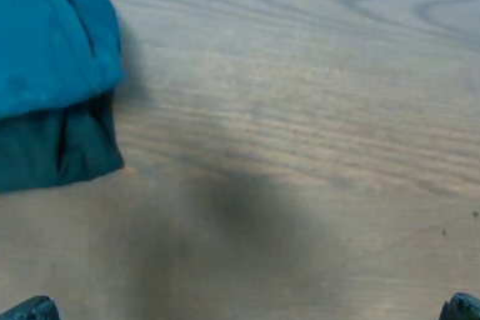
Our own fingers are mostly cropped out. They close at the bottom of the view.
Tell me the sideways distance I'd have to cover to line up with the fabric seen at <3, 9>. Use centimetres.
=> left 14.9 centimetres
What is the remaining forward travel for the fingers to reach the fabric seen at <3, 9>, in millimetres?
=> 188 millimetres
